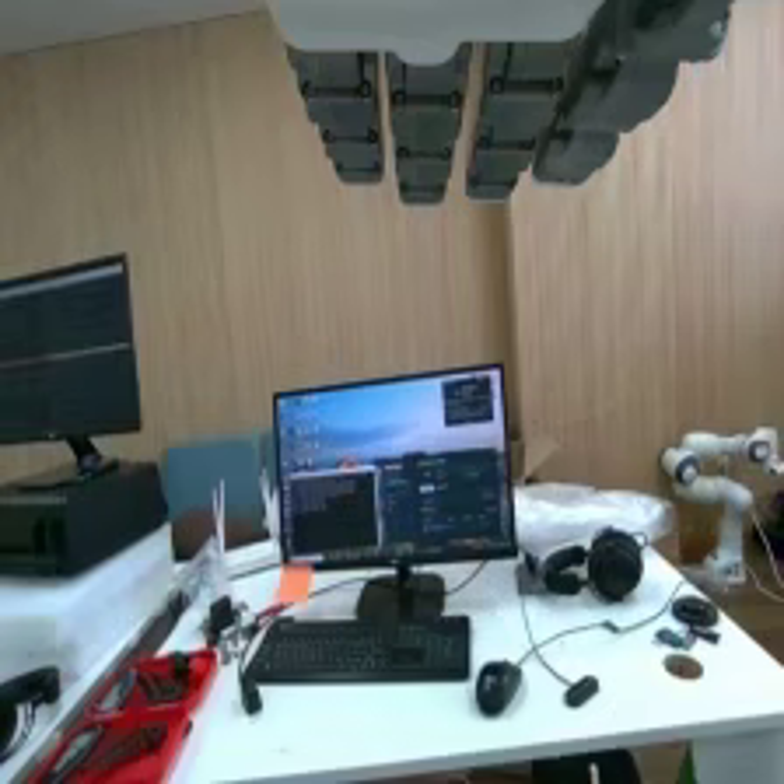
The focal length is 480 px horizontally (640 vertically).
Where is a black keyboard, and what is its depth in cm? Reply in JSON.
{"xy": [292, 652], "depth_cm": 97.0}
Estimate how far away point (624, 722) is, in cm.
73.0
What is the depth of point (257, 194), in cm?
277.4
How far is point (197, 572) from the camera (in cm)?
113.1
